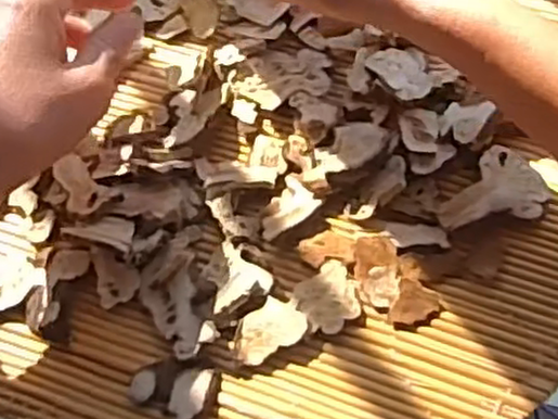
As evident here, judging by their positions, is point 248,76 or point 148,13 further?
point 148,13

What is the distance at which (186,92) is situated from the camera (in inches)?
16.00

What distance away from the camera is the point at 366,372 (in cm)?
33.8

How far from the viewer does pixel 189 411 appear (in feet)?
1.10

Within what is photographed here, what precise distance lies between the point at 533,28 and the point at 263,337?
0.17m

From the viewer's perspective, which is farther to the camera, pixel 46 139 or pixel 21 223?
pixel 21 223

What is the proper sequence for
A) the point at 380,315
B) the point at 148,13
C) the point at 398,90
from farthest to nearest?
the point at 148,13 > the point at 398,90 > the point at 380,315

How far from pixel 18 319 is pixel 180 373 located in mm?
86

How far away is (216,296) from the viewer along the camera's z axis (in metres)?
0.35

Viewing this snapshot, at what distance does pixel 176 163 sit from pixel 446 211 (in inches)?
5.38

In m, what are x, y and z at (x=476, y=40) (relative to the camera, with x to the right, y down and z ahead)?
(0.075, -0.064, 0.283)

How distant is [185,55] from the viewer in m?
0.43

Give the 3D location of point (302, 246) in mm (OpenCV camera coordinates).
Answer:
(12, 17, 363)

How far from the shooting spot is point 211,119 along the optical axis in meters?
0.40

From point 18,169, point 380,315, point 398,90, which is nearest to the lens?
point 18,169

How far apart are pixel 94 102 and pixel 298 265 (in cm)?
11.8

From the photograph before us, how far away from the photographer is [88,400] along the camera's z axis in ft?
1.15

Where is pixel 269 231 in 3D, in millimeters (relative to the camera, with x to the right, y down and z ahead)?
(-4, 10, 363)

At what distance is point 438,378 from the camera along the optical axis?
333mm

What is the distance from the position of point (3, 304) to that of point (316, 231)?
0.15 meters

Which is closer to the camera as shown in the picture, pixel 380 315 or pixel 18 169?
pixel 18 169

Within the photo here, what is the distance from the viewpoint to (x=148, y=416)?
1.124 ft

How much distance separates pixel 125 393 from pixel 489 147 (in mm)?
204
